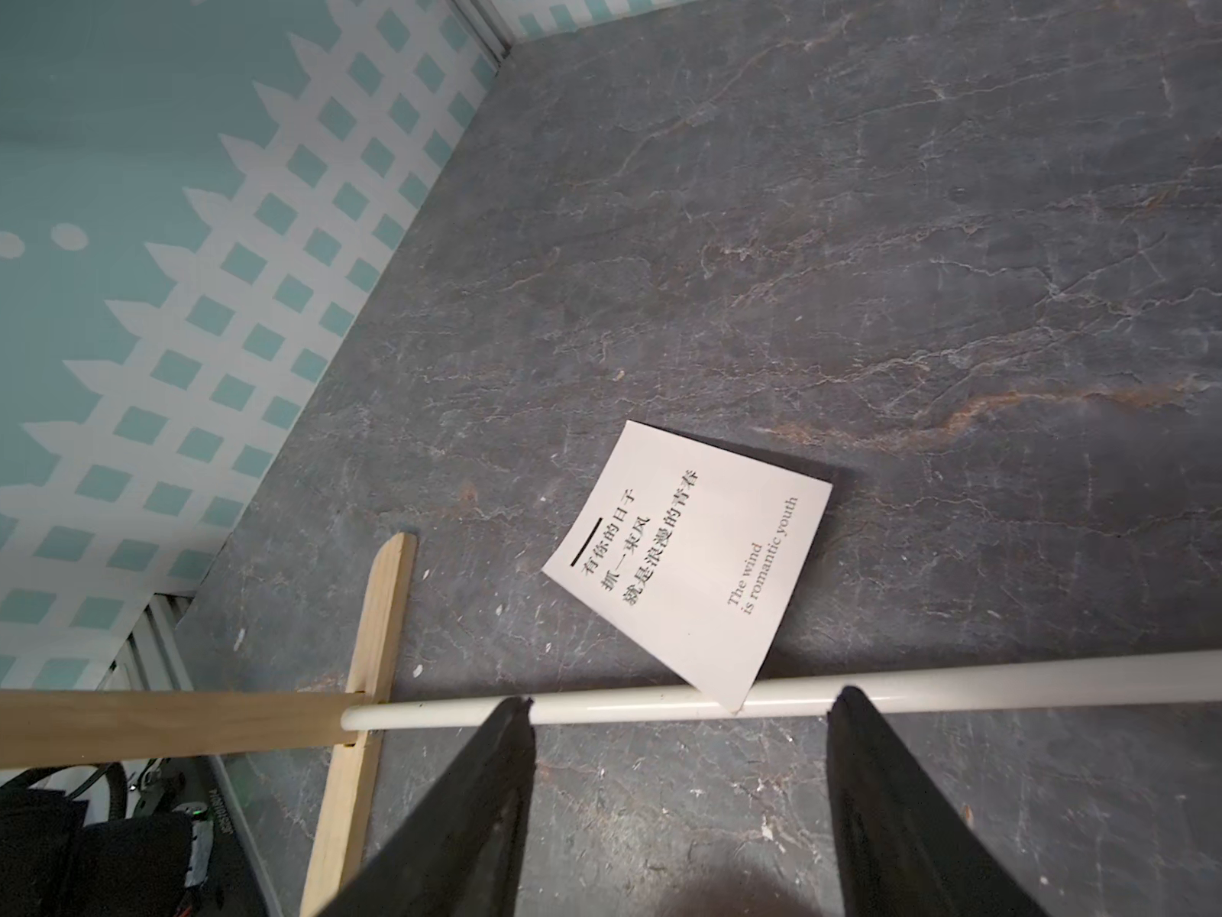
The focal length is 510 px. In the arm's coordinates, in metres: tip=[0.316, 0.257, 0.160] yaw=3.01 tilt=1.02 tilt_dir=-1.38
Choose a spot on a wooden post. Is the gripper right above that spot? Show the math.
Wooden post: at (376, 644)
Where the gripper would land: (841, 735)
Offset right in the picture ≈ -0.295 m
Offset up in the picture ≈ 0.048 m
Picture right, in the arm's axes = (cos(yaw), sin(yaw)) = (cos(3.01), sin(3.01)) = (-0.991, 0.131)
Picture up, in the arm's axes = (-sin(yaw), cos(yaw)) = (-0.131, -0.991)
Move = offset right · picture right + offset up · picture up = -0.295 · (-0.991, 0.131) + 0.048 · (-0.131, -0.991) = (0.286, -0.086) m
New position = tip + move = (0.316, 0.257) + (0.286, -0.086) = (0.602, 0.171) m
Length of the move = √(0.286² + (-0.086)²) = 0.299 m
Lined up (within 0.02 m)? 0.299 ≥ 0.02, so no
